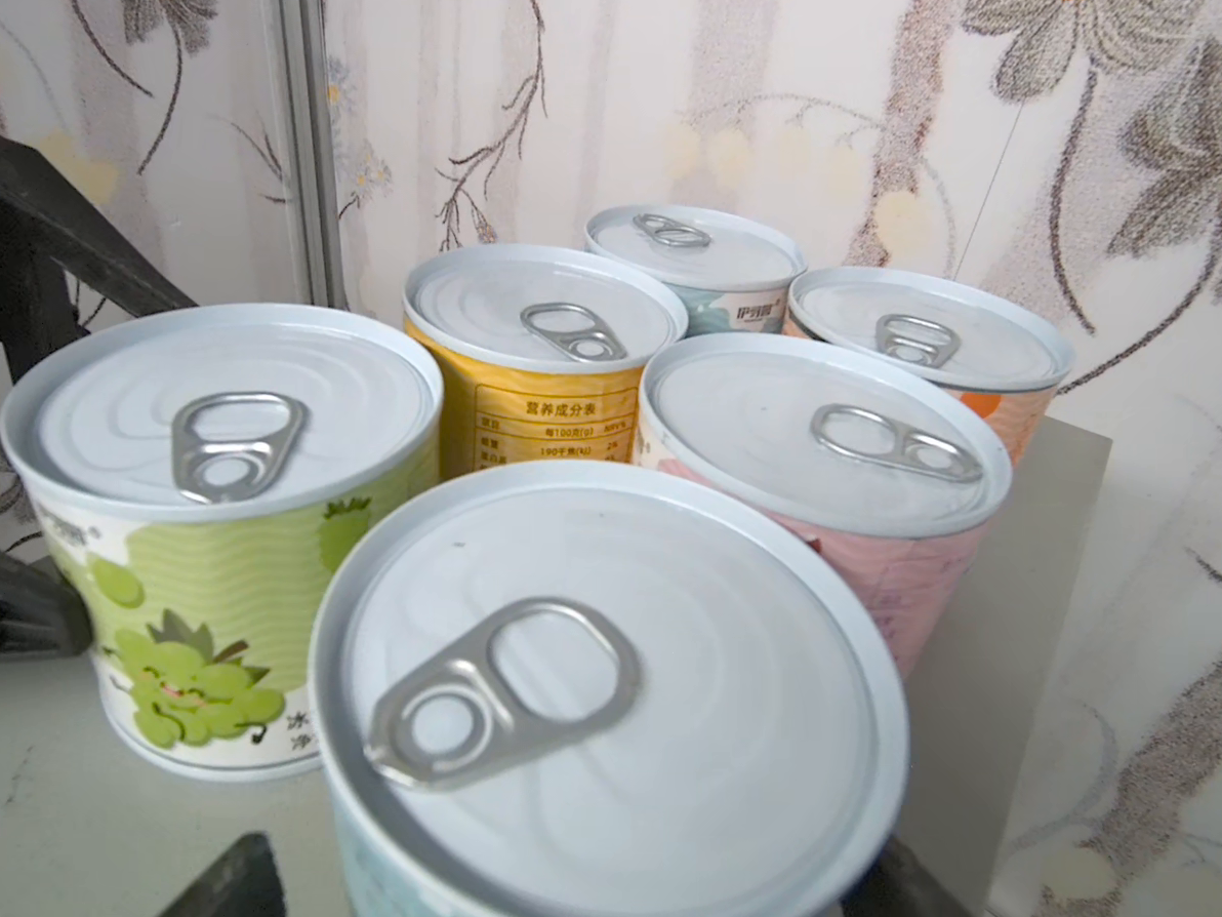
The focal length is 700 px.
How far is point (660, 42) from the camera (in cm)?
46.2
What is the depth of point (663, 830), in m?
0.074
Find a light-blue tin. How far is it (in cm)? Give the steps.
Location: (612, 708)
Edge pixels: (331, 789), (902, 789)
Size in the image = 902 - 331 = 571 px
True size ≈ 6.3 cm
Depth = focal length · true size / size in the image = 700 · 6.3 / 571 = 7.7 cm
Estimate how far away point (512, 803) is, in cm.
7.4
